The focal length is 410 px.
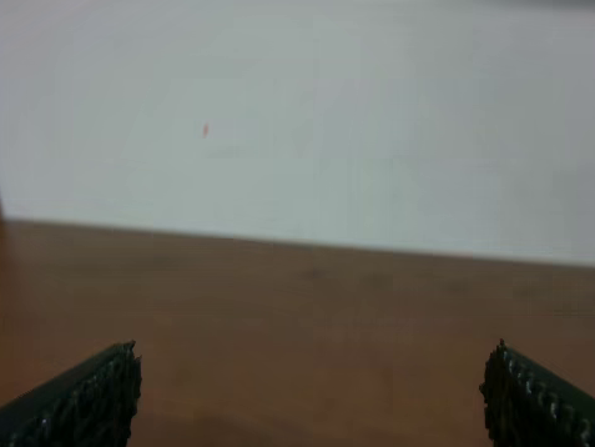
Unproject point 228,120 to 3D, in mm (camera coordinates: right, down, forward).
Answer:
(-99, -150, 595)

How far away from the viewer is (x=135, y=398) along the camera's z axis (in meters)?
0.096

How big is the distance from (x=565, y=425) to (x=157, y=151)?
631mm

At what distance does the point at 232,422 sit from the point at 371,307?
219 mm

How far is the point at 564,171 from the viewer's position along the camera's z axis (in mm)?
568

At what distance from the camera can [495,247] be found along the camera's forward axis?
2.036ft

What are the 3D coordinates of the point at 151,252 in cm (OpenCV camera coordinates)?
(-21.0, 4.2, 59.5)

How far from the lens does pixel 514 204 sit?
1.945 ft

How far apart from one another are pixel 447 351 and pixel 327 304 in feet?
0.475

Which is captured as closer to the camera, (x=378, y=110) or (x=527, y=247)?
(x=378, y=110)

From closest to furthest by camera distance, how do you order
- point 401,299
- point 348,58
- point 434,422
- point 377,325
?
1. point 434,422
2. point 377,325
3. point 401,299
4. point 348,58

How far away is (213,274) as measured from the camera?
21.43 inches

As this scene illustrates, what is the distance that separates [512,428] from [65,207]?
0.733 metres

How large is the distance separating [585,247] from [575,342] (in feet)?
0.790

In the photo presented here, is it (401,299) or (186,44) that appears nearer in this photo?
(401,299)

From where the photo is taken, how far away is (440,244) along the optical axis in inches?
24.70

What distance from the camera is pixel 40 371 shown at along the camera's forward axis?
0.372 m

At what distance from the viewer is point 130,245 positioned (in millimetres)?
613

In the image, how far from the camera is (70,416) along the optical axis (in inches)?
2.81

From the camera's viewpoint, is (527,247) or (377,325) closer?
(377,325)

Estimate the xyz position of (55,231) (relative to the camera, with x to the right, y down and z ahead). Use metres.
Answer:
(-0.376, 0.013, 0.645)

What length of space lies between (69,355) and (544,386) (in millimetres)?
425

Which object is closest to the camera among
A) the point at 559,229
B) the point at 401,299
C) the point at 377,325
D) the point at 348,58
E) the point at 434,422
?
the point at 434,422
